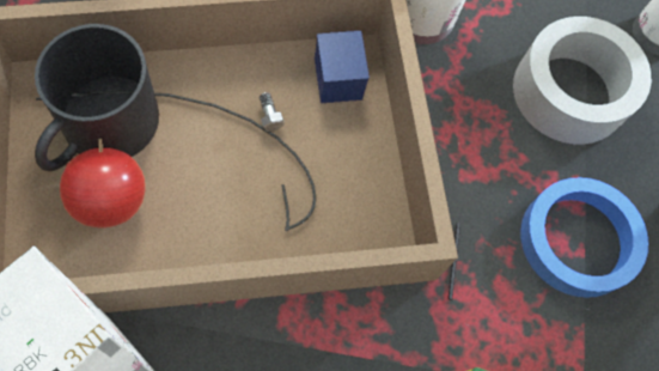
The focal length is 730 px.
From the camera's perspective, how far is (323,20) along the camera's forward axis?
0.686m

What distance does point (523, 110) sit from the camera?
0.704m

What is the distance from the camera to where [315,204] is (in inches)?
25.49

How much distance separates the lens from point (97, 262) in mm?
618

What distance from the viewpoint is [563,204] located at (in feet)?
2.229

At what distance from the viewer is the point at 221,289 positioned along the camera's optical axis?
0.577 metres

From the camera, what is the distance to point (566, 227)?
2.203 feet

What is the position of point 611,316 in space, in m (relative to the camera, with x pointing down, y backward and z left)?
(0.111, -0.647, -0.239)

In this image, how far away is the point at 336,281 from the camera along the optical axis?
0.602m

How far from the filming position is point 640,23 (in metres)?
0.737

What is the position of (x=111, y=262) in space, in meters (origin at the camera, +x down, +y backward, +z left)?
(0.066, -0.619, 0.186)
